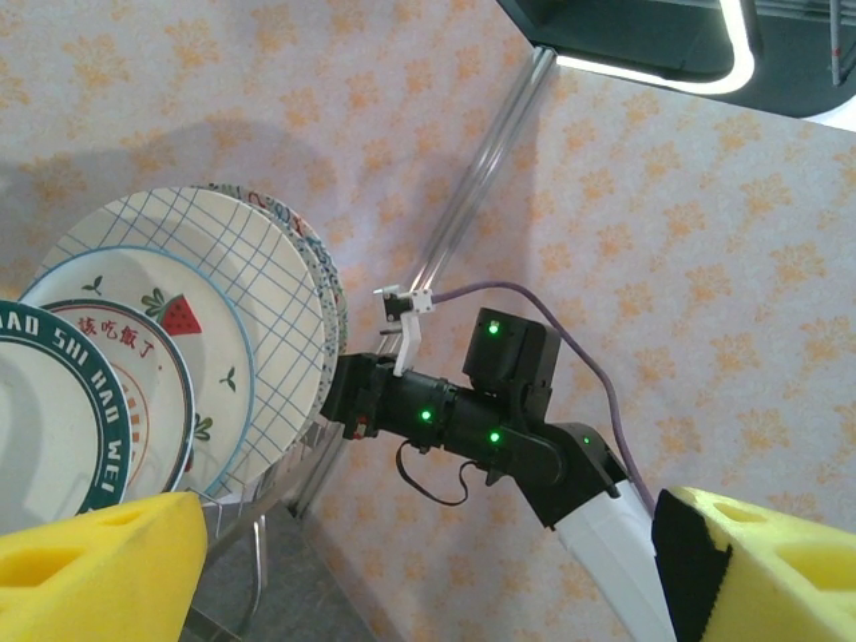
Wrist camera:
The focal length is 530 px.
Relative to my fingers, the fruit-print plate at pixel x=143, y=280 is on my left.
Projected onto the approach axis, the distance from the fingertips to the fruit-print plate at pixel x=143, y=280 comes to 29.7 centimetres.
